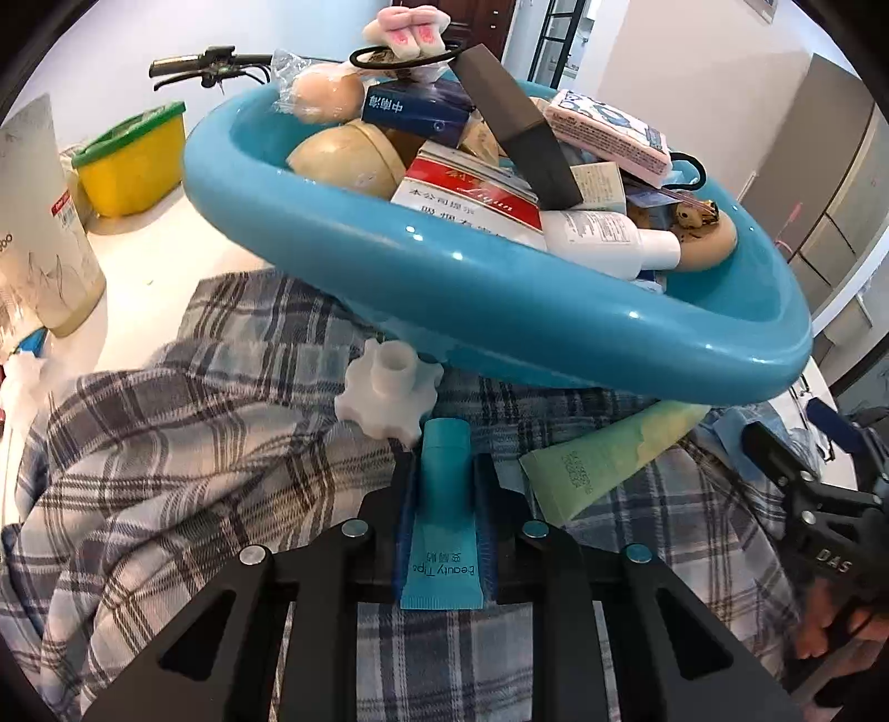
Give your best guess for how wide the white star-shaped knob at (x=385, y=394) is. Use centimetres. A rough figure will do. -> roughly 4 cm
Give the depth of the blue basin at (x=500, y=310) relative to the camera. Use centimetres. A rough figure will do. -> roughly 5 cm
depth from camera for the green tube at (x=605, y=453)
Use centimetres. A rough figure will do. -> roughly 13 cm
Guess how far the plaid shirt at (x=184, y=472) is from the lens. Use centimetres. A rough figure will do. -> roughly 11 cm
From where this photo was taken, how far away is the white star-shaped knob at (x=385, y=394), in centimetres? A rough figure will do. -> roughly 12 cm
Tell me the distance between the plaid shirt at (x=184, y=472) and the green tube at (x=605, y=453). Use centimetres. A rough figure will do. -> roughly 18 cm
